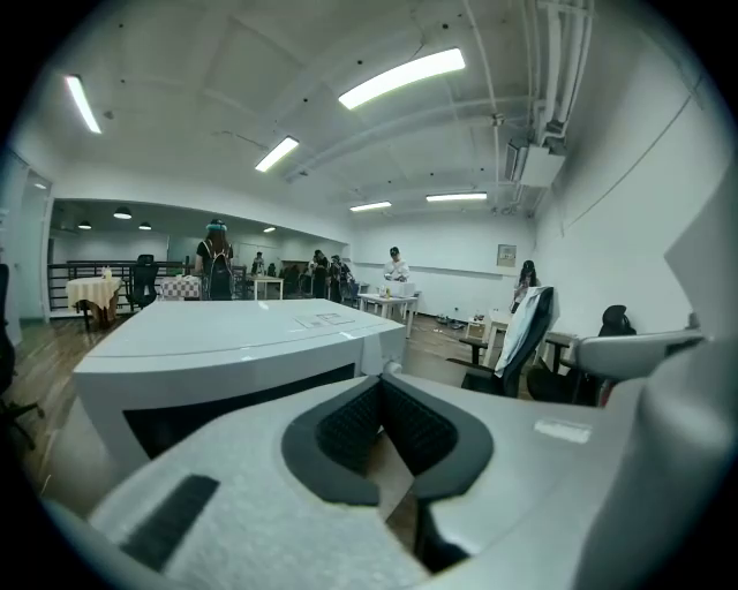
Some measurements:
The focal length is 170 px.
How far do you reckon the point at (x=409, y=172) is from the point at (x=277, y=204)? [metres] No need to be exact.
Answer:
3.3 metres
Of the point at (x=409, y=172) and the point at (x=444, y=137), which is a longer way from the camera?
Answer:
the point at (x=409, y=172)
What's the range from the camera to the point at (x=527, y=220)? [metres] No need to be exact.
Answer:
3.3 metres
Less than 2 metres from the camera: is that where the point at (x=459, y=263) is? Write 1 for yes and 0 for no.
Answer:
0
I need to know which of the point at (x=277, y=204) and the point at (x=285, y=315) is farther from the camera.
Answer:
the point at (x=277, y=204)
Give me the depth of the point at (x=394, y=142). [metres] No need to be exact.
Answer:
2.5 metres
